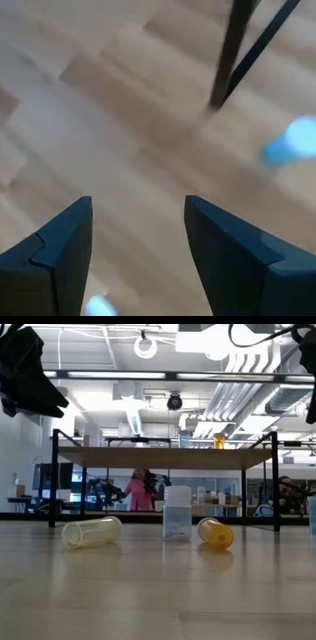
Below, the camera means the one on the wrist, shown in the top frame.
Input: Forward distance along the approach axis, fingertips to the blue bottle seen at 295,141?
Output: approximately 84mm
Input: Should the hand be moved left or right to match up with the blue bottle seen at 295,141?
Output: right
